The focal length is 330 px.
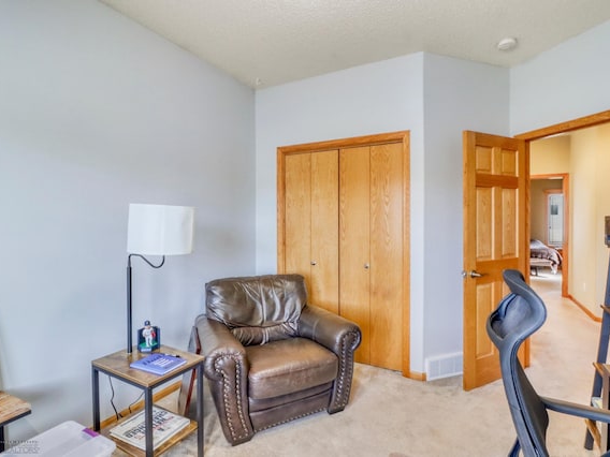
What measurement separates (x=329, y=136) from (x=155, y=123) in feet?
4.79

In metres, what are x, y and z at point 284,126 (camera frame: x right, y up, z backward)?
(-0.20, 1.02, -3.30)

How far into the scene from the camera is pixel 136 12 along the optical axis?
7.18 feet

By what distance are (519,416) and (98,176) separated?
7.73 feet

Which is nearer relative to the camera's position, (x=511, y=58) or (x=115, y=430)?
(x=115, y=430)

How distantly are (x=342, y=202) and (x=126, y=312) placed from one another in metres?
1.91

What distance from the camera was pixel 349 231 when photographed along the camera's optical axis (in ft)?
9.86

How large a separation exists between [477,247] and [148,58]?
282 centimetres

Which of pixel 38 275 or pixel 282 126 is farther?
pixel 282 126

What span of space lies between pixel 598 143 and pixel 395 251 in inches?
139

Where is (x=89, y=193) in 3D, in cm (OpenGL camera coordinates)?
(-129, 21, -203)

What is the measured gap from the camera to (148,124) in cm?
238

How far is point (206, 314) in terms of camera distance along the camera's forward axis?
8.12ft

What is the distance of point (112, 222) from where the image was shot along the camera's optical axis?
7.06 ft

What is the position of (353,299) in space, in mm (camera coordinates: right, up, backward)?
(455, -657, -3006)

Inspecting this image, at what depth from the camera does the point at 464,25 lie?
2253 mm

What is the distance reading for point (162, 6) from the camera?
2.13 m

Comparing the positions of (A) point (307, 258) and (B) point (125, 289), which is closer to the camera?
(B) point (125, 289)

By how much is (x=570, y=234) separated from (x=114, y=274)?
612 centimetres

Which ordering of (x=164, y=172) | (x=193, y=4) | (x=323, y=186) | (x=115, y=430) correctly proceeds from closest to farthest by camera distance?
(x=115, y=430) → (x=193, y=4) → (x=164, y=172) → (x=323, y=186)

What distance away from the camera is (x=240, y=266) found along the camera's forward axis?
128 inches

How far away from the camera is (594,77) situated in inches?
87.7

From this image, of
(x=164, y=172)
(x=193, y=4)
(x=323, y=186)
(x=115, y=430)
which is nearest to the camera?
(x=115, y=430)
